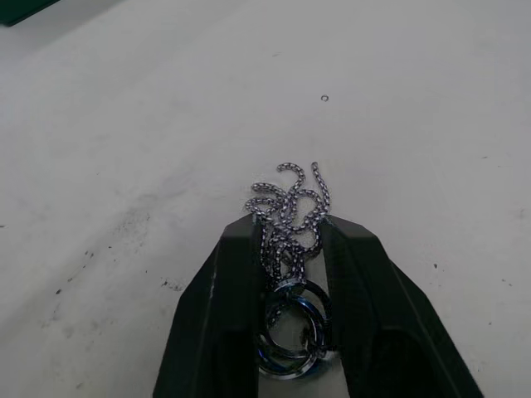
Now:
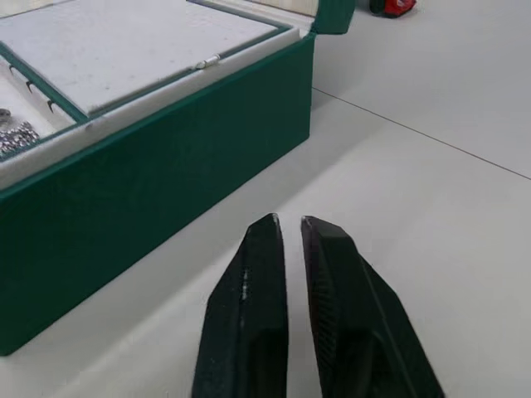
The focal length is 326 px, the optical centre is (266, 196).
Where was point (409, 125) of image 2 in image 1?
out of view
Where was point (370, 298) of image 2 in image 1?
on the gripper
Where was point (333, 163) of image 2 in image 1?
out of view
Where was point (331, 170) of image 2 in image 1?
out of view
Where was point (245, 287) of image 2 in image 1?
on the gripper
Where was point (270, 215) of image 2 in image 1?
on the gripper
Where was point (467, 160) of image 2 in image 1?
out of view
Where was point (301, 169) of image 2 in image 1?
out of view
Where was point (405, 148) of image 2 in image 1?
out of view
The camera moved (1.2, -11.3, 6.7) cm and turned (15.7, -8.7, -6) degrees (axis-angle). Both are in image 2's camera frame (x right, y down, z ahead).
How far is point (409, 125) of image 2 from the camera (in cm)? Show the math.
Same point in image 1: out of view, so can't triangulate
Estimated depth ≈ 18.9 cm
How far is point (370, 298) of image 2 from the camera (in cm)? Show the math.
Same point in image 1: it moves with the camera, so can't triangulate
Estimated depth ≈ 6.3 cm
